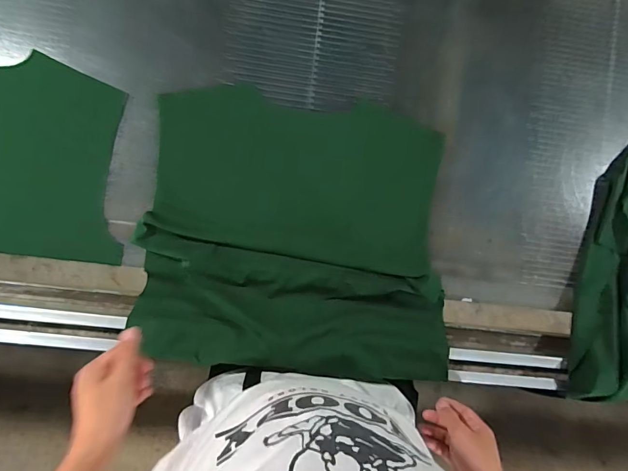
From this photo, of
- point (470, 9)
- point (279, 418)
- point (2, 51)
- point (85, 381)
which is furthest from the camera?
point (470, 9)

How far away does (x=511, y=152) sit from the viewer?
0.640 meters

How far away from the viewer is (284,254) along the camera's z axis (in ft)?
1.907

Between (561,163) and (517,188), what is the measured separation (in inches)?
3.65

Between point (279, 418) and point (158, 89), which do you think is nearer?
point (279, 418)

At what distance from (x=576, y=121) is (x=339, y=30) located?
432 mm

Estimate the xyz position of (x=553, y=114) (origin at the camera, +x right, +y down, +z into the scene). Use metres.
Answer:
(0.401, -0.204, 0.662)

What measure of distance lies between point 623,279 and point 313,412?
60.4 centimetres

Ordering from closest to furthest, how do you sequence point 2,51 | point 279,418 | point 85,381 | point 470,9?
point 279,418, point 85,381, point 2,51, point 470,9

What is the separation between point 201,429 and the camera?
18.49 inches

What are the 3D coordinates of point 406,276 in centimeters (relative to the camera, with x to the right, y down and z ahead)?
(14.2, 6.4, 59.7)

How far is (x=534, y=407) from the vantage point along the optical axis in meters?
1.552

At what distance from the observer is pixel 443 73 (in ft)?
2.085

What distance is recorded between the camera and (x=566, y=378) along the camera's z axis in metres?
0.623

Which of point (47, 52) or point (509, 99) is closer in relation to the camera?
point (47, 52)

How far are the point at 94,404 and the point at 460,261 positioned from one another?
0.554 meters

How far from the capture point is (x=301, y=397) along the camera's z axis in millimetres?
400

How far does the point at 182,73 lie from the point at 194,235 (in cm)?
25.2

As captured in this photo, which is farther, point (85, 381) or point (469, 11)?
point (469, 11)

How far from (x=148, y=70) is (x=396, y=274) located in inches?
19.33

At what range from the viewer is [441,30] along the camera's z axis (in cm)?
63.5

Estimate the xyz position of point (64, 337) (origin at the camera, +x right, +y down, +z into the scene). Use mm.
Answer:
(-374, 152, 543)

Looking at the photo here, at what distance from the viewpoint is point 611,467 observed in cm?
159.0
